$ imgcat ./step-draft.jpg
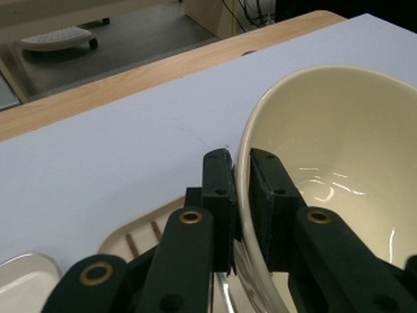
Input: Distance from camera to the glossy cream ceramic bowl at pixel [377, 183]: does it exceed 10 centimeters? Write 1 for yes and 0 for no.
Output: 1
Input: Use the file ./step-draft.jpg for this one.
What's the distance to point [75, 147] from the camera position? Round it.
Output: 32 centimeters.
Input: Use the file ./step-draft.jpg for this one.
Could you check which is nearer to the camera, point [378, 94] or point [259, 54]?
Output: Point [378, 94].
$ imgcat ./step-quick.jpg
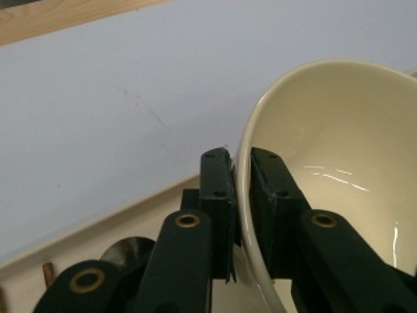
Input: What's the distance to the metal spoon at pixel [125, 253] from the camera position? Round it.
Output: 12 centimeters.
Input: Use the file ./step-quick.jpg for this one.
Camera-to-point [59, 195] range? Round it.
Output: 17 centimeters.
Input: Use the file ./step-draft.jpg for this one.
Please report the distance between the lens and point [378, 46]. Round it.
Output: 45 centimeters.
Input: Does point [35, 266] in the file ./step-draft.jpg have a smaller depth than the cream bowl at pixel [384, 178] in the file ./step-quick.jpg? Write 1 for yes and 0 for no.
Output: 0
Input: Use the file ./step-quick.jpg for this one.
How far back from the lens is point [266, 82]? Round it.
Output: 23 centimeters.
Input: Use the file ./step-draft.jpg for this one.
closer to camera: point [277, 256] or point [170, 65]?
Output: Point [277, 256].
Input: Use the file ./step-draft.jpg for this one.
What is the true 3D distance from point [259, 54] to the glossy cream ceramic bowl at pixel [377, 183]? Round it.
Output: 35 centimeters.
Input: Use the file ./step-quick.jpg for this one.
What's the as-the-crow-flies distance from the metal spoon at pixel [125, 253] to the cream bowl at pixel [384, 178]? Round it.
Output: 12 centimeters.
